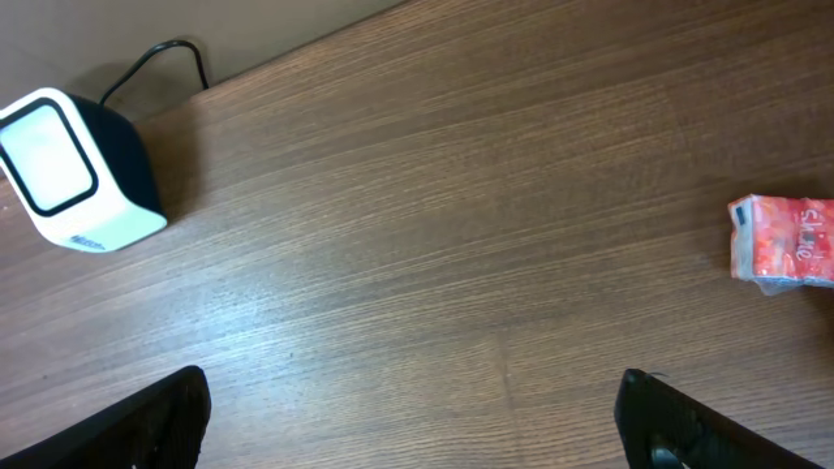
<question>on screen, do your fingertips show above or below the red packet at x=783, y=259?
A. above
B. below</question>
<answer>B</answer>
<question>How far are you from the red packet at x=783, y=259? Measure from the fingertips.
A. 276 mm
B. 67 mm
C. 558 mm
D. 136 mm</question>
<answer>A</answer>
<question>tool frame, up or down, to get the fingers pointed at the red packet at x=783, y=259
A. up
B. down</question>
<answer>B</answer>
